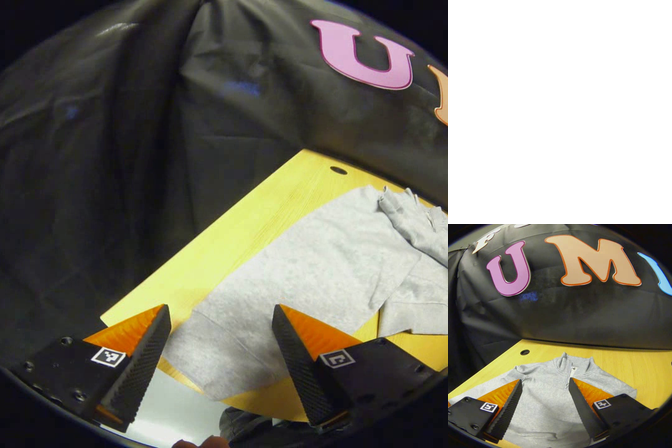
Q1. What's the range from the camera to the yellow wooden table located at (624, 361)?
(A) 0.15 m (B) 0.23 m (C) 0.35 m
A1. (C)

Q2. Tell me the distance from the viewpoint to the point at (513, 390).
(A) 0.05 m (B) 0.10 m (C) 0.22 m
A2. (B)

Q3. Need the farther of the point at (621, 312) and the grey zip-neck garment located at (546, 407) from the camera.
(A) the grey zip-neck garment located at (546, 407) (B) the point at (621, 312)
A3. (B)

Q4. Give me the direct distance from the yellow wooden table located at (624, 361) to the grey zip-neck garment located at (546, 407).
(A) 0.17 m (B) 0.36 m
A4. (B)

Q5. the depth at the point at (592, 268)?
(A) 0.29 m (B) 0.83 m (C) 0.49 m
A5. (A)

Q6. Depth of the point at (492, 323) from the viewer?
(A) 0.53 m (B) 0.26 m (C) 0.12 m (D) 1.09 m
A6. (A)

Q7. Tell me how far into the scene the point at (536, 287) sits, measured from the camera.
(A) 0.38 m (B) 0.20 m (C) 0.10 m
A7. (A)

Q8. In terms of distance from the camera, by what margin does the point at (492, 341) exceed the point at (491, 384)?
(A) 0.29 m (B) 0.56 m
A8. (A)

